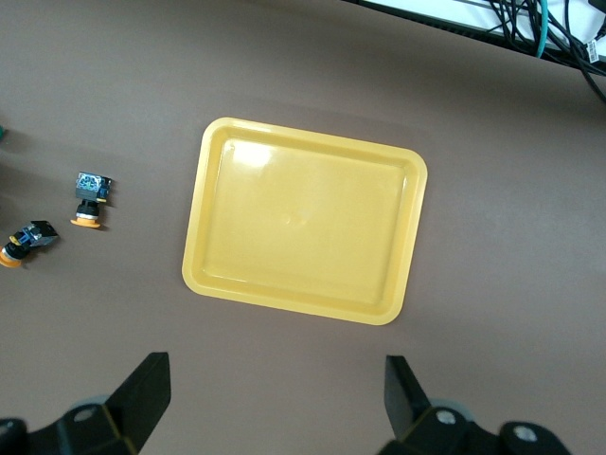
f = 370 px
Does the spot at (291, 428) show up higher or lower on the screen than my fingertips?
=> lower
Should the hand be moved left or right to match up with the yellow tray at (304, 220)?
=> right
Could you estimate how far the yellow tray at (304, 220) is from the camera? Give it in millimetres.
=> roughly 568 mm
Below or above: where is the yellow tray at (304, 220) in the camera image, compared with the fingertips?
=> above
